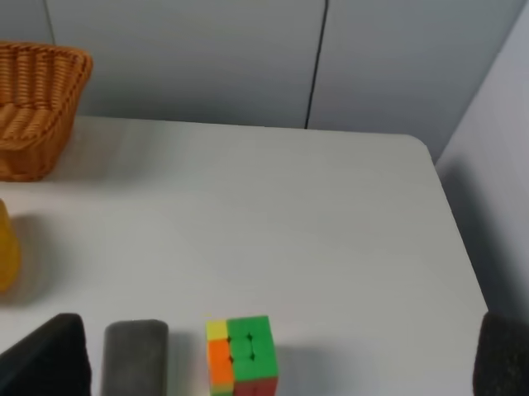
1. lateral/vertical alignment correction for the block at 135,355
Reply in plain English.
Shift 10.2 centimetres to the left and 20.2 centimetres down.
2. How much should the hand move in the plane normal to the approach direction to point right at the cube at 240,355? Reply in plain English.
Just 1.5 centimetres to the left and 17.6 centimetres down.
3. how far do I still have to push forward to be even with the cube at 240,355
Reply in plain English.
Roughly 20.0 centimetres.
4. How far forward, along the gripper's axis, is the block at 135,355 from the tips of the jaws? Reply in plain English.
Approx. 23.4 centimetres.
